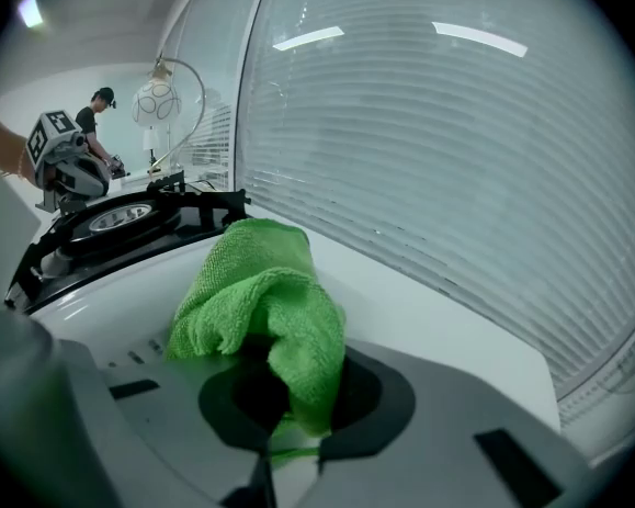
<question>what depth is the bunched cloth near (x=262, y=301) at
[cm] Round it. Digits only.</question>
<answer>8</answer>
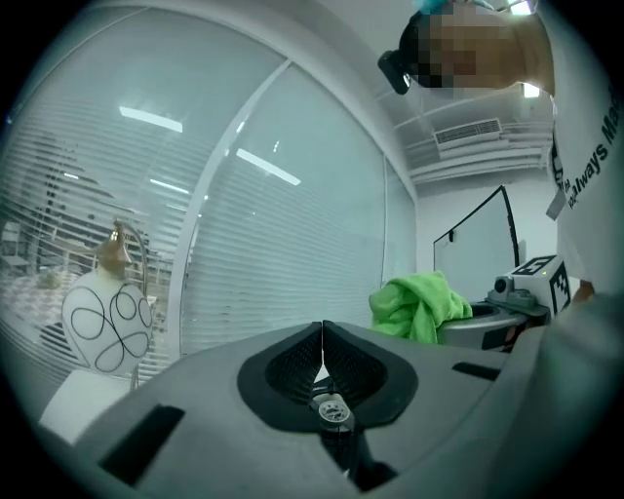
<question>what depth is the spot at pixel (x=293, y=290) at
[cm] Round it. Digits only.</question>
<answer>54</answer>
